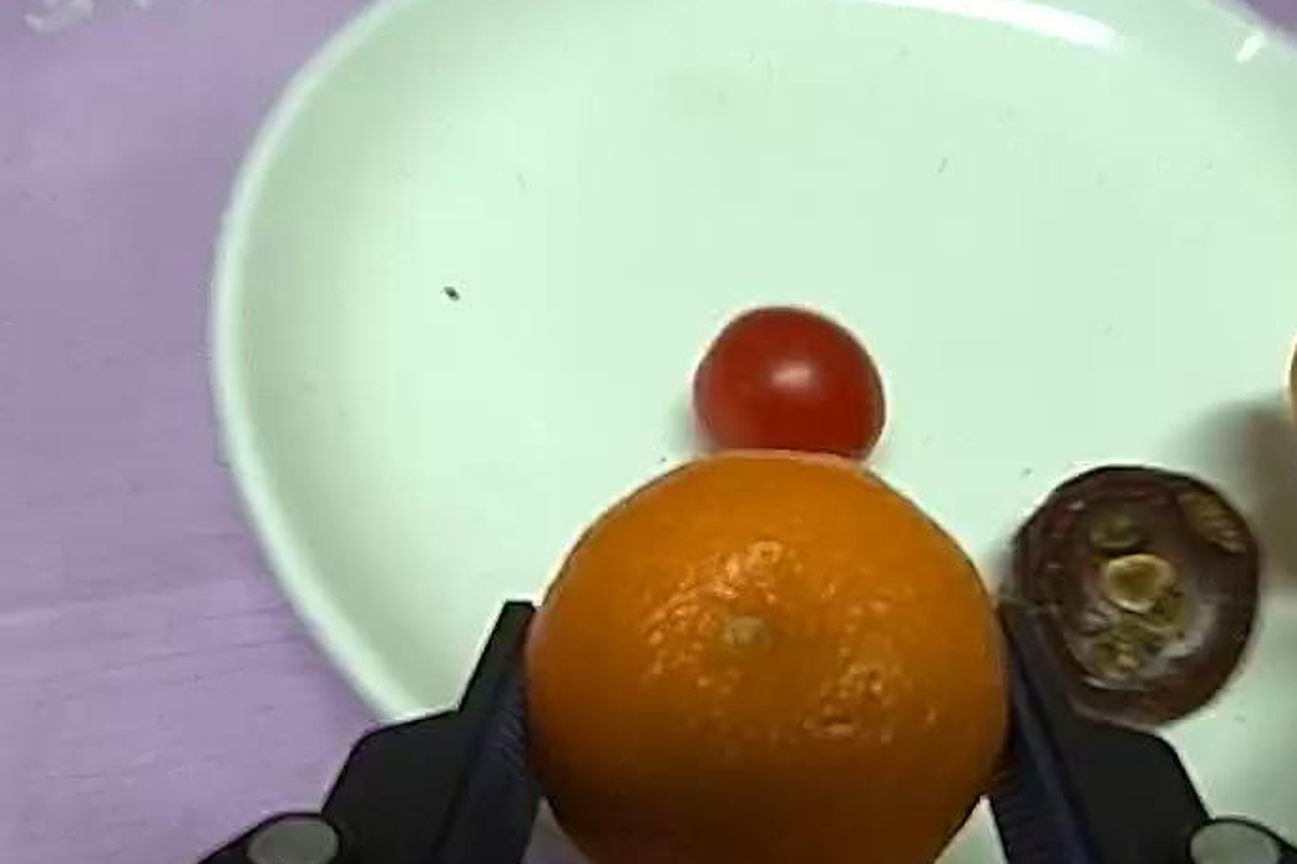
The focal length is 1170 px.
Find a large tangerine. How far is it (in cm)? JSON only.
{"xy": [768, 713], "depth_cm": 8.8}
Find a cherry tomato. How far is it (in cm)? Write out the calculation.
Pixel: (787, 380)
Endpoints: (694, 375), (883, 390)
Size in pixels = sqrt((883 - 694)^2 + (390 - 375)^2) = 190 px
Actual size: about 3.0 cm
Distance = focal length * actual size / size in pixels = 1170 * 3.0 / 190 = 18.5 cm
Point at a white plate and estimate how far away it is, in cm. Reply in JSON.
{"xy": [570, 114], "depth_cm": 25.0}
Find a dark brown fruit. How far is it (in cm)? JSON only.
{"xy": [1128, 589], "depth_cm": 16.5}
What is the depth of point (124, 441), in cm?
19.0
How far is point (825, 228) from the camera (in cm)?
24.2
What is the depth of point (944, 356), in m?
0.225
